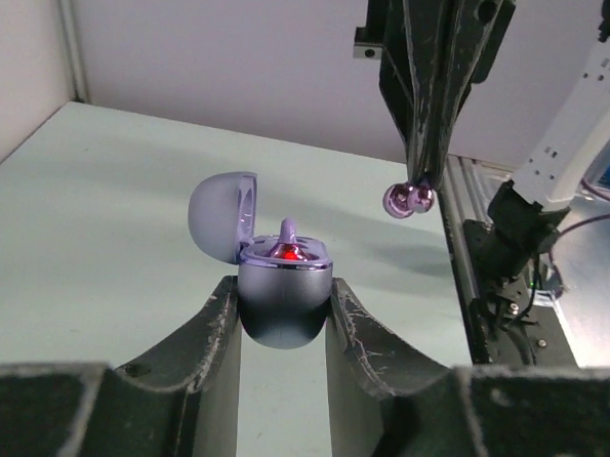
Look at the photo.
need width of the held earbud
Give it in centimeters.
Maybe 1.7 cm.

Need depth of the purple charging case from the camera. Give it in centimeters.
Approximately 11.7 cm.

